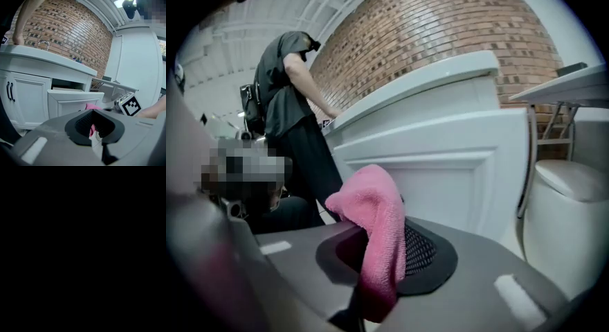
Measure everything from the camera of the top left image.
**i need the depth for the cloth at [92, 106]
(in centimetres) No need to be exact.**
About 18 centimetres.

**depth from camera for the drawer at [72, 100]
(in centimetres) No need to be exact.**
The drawer at [72, 100] sits about 18 centimetres away.

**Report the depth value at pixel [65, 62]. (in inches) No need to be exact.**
11 inches from the camera.

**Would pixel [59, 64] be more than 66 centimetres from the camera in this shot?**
nope

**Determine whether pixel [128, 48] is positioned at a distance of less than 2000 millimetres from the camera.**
yep

